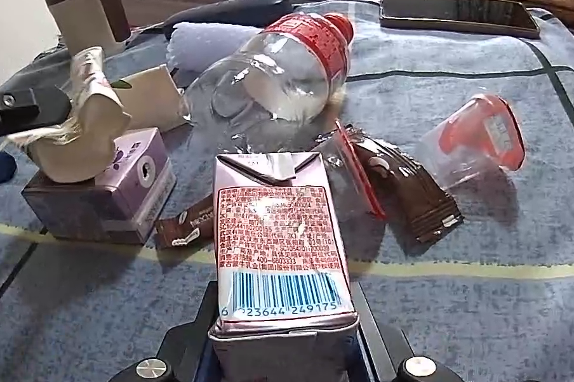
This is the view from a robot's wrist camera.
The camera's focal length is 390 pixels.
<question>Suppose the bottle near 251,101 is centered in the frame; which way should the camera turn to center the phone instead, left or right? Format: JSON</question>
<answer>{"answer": "right"}</answer>
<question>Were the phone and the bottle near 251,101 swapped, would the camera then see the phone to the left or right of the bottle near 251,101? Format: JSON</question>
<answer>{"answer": "left"}</answer>
